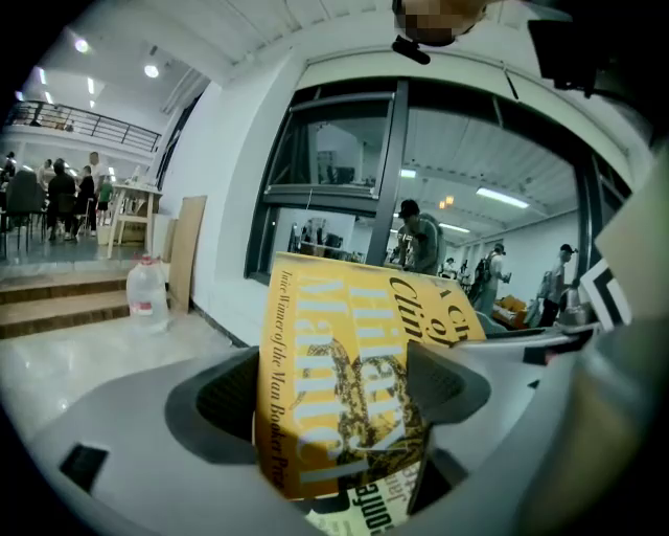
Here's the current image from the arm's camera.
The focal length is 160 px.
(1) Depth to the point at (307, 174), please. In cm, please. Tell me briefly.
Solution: I'd say 97.8 cm.
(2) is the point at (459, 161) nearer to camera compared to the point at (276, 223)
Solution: No
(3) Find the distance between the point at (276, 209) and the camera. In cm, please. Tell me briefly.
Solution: Approximately 120.5 cm.
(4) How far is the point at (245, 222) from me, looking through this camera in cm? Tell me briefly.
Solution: The depth is 101.5 cm.
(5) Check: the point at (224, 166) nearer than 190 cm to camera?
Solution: Yes
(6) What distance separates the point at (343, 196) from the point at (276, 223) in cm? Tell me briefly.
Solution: About 66.7 cm, straight-line.
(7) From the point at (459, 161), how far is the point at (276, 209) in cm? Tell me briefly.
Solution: Looks like 318.8 cm.
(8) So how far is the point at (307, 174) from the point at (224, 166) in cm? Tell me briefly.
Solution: Roughly 60.8 cm in a straight line.
